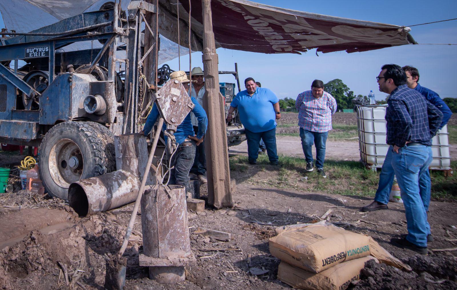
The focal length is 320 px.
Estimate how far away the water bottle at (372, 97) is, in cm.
900.0
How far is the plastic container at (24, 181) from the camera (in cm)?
546.5
